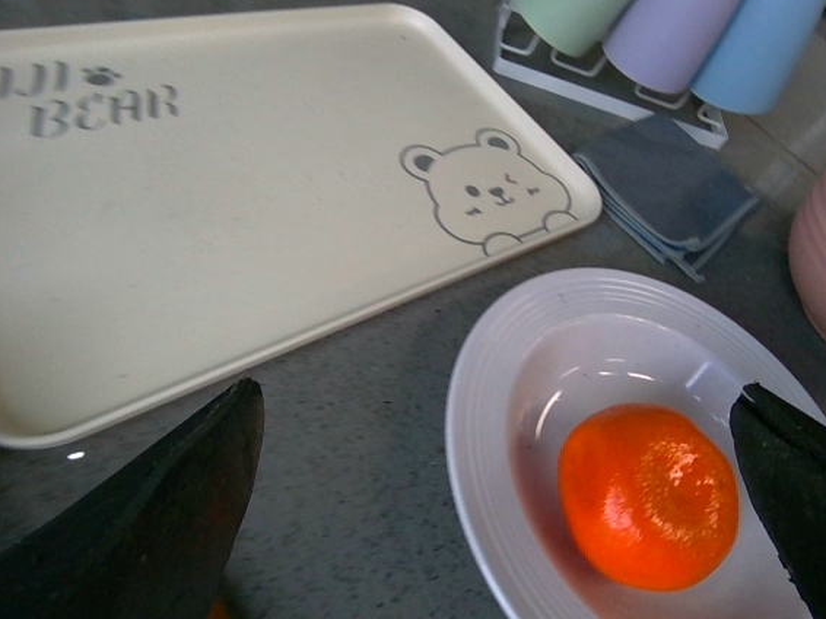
> What do the fingertips have to move, sideways, up/down and forward/back, to reach the orange at [650, 495]? (in m)
0.072 m right, 0.115 m down, 0.073 m forward
> how far the plate at [578, 342] from gripper fingers
(in m)
0.216 m
